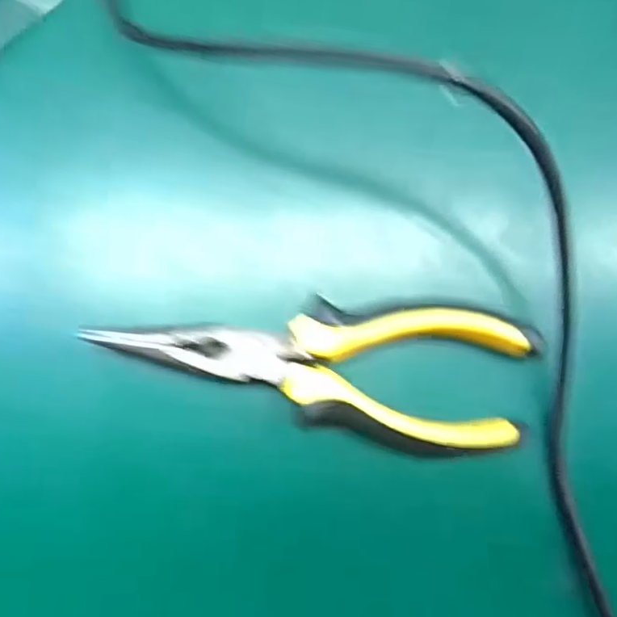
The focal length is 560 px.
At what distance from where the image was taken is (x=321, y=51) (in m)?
0.267

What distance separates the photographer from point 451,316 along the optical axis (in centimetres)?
19.8

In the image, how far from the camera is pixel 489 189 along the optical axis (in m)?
0.266

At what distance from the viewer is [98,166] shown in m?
0.263

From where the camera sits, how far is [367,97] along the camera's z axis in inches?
10.75

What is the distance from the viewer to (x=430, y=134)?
0.898 ft

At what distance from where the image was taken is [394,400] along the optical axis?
212 mm

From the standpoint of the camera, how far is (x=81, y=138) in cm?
25.1

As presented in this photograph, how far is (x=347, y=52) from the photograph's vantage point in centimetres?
26.9

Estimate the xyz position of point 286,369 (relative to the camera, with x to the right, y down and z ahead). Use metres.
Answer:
(-0.007, 0.022, 0.194)
